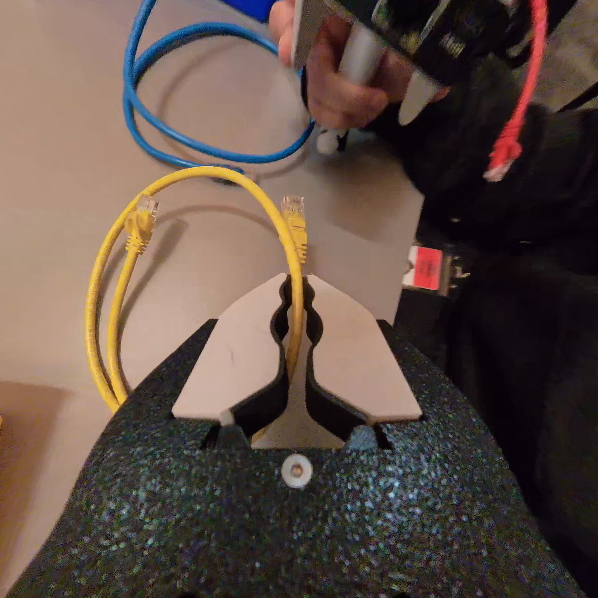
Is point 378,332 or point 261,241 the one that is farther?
point 261,241

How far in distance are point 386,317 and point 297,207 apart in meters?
0.139

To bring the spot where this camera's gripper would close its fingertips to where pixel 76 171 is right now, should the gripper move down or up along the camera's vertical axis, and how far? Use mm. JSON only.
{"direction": "up", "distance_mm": 89}

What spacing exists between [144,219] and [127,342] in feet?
0.304

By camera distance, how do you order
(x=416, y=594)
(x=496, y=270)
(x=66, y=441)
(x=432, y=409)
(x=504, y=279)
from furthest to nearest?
1. (x=496, y=270)
2. (x=504, y=279)
3. (x=66, y=441)
4. (x=432, y=409)
5. (x=416, y=594)

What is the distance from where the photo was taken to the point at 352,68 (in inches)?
6.57

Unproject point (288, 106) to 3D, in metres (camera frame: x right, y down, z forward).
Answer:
(-0.010, -0.189, 0.246)

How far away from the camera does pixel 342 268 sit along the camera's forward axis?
0.778 feet

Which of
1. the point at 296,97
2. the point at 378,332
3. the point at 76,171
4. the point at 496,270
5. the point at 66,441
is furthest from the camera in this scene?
the point at 496,270

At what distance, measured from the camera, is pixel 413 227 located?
0.854 feet

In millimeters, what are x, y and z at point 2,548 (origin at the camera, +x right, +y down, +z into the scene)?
(-186, 157, 158)

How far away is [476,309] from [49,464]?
0.402 metres

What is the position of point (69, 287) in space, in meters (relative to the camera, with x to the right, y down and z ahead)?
(-0.170, -0.008, 0.185)

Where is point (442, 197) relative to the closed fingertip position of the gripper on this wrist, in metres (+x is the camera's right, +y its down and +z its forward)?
(0.152, -0.097, 0.123)

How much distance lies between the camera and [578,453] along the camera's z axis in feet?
0.591

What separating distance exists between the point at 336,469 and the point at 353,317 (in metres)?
0.055

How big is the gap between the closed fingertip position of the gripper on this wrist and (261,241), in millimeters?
95

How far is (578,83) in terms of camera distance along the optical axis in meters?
1.454

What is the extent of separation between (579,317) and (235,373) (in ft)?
0.895

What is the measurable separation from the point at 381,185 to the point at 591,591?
1.172ft

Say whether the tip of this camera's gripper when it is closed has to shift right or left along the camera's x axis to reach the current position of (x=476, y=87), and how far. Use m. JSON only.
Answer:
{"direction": "right", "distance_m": 0.147}

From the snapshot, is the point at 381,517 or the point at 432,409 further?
the point at 432,409

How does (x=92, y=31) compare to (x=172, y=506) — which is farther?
(x=92, y=31)

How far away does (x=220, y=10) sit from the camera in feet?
0.795

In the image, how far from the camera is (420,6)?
0.320 ft

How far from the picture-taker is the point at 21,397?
170 mm

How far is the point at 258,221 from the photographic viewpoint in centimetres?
22.5
